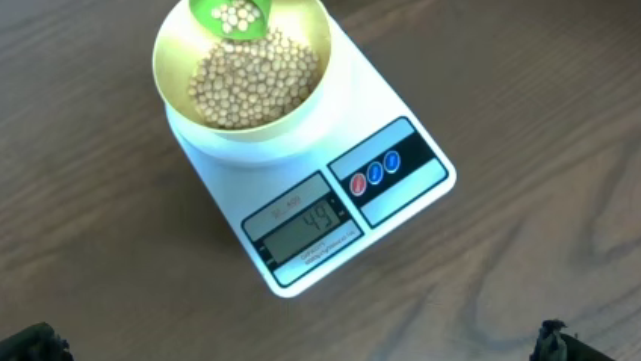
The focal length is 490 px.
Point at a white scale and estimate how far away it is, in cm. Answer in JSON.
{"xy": [310, 203], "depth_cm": 34.2}
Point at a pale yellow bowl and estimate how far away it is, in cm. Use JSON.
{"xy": [183, 41], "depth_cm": 34.3}
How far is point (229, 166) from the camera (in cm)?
35.0
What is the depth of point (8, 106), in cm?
42.3
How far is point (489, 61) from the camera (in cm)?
38.3
